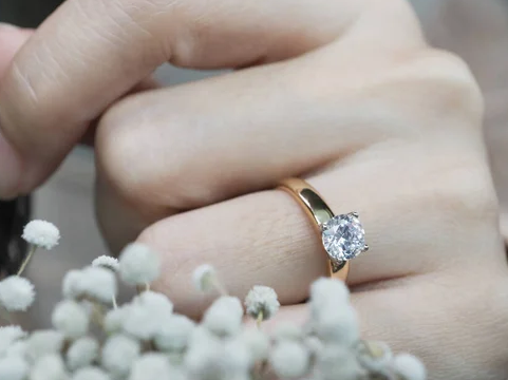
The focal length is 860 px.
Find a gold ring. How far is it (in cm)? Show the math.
Location: (330, 227)
Edge pixels: (294, 177), (352, 259)
Apparent size = √((352 - 294)² + (259 - 177)²) = 100 px
Real size ≈ 1.6 cm
Distance from the camera = focal length · real size / apparent size = 860 · 1.6 / 100 = 13.8 cm
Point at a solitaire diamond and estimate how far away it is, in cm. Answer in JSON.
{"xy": [343, 236], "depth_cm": 13.7}
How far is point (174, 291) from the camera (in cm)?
14.1
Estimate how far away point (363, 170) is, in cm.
14.6
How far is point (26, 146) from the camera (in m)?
0.162
